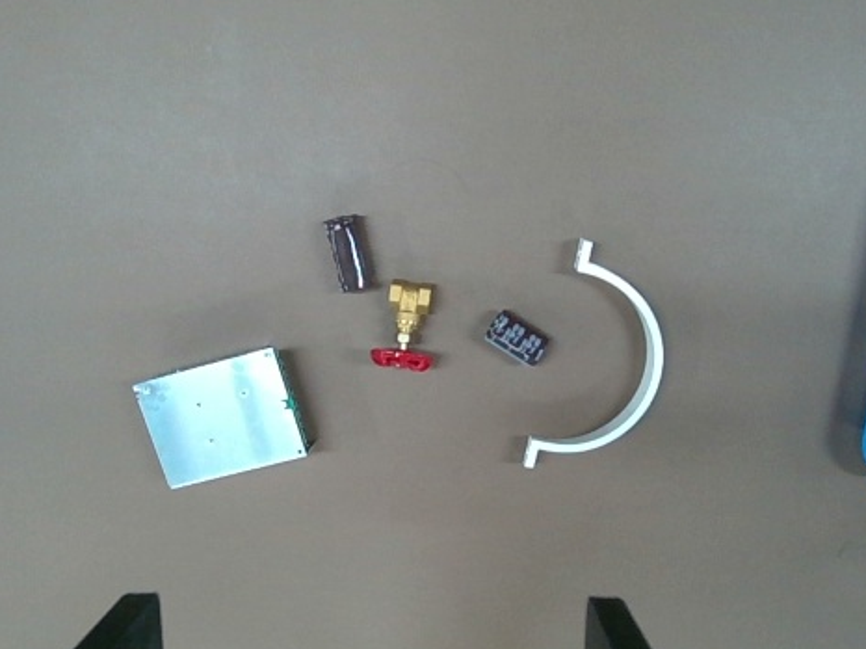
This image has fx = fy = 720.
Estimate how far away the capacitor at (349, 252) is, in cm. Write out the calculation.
Physical span ≈ 6.2 cm
Edge pixels: (342, 217), (357, 292)
Span in the image = √((357 − 342)² + (292 − 217)²) = 76 px
Distance = focal length × physical span ÷ span in the image = 720 × 6.2 ÷ 76 = 58.7 cm
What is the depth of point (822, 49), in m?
0.562
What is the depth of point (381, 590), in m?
0.682
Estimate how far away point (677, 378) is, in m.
0.622
